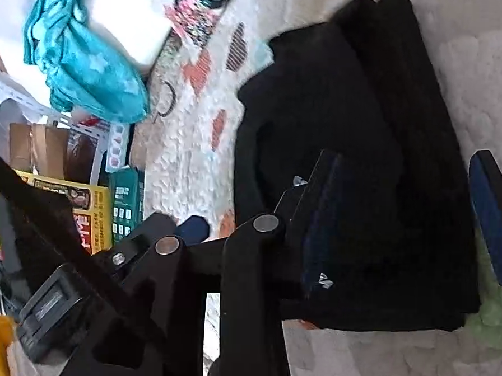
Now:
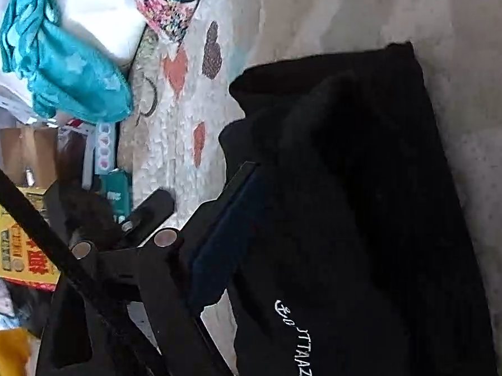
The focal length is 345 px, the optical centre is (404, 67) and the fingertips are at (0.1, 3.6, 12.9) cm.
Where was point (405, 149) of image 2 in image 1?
[400, 53]
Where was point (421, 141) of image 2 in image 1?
[412, 49]
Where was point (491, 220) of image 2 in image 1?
[462, 101]
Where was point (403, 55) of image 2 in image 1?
out of view
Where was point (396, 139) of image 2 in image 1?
[395, 48]
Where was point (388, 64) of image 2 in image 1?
out of view
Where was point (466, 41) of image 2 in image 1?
out of view
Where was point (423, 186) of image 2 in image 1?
[413, 78]
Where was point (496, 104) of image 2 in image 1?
[463, 22]
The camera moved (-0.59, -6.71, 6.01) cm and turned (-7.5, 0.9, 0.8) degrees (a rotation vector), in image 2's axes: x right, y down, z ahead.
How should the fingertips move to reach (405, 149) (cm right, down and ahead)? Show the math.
In image 1: (400, 53)
Lens distortion: small
Corrected for the turn = (400, 53) rotated by (7.5, -0.9, -0.8) degrees = (394, 7)
Shift in y = 7 - 149 = -142 px
Pixels from centre = 7 - 67 = -60 px
Depth = (focal length * move down - pixels from centre * move ahead) / shift = (345 * (-6.71) - (-60) * 6.01) / (-142) = (-2314.95 - (-360.6)) / (-142) = -1954.35 / (-142) = 13.8 cm
Right of the camera = (x - centre x) * depth / focal length = (405 - 404) * 13.8 / 345 = 0.0 cm
Down from the camera = (y - centre y) * depth / focal length = (149 - 67) * 13.8 / 345 = 3.3 cm
From the fingertips = (right, down, depth) - fingertips = (0.0, 3.3, 13.8) - (0.1, 3.6, 12.9) = (-0.1, -0.3, 0.9) cm
Is that point where the fingertips would close? maybe
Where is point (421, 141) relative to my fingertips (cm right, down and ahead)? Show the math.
In image 1: (412, 49)
Lens distortion: small
Corrected for the turn = (412, 49) rotated by (7.5, -0.9, -0.8) degrees = (406, 3)
Shift in y = 3 - 141 = -138 px
Pixels from centre = 3 - 67 = -64 px
Depth = (focal length * move down - pixels from centre * move ahead) / shift = (345 * (-6.71) - (-64) * 6.01) / (-138) = (-2314.95 - (-384.64)) / (-138) = -1930.31 / (-138) = 14.0 cm
Right of the camera = (x - centre x) * depth / focal length = (421 - 404) * 14.0 / 345 = 0.7 cm
Down from the camera = (y - centre y) * depth / focal length = (141 - 67) * 14.0 / 345 = 3.0 cm
From the fingertips = (right, down, depth) - fingertips = (0.7, 3.0, 14.0) - (0.1, 3.6, 12.9) = (0.6, -0.6, 1.1) cm
Is that point where the fingertips would close? maybe
